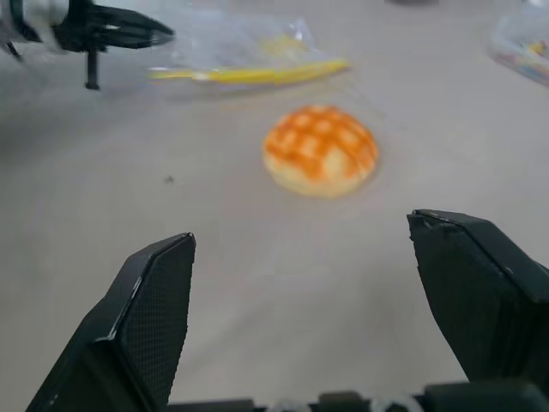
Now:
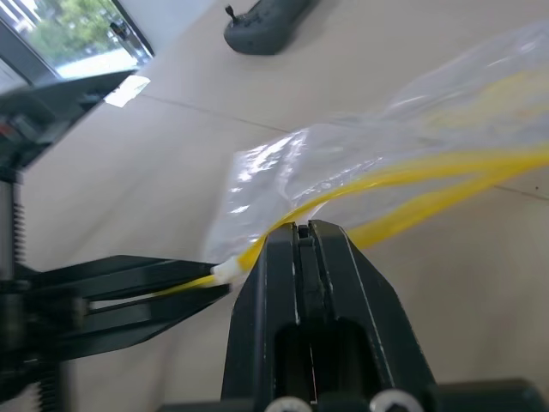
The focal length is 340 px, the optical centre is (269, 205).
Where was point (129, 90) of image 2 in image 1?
out of view
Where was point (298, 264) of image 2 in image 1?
on the gripper
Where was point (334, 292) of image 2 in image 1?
on the gripper
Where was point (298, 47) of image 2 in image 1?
out of view
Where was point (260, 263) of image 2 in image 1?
on the gripper
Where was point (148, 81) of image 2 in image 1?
out of view
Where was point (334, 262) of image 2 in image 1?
on the gripper
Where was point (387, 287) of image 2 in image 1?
on the gripper
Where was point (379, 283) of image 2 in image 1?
on the gripper
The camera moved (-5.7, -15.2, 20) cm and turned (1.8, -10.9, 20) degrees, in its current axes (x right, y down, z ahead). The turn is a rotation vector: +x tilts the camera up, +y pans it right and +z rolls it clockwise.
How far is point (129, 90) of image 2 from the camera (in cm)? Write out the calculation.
In image 1: out of view, so can't triangulate
Depth ~ 57.3 cm
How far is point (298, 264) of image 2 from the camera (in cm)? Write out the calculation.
In image 1: it moves with the camera, so can't triangulate
Depth ~ 7.1 cm
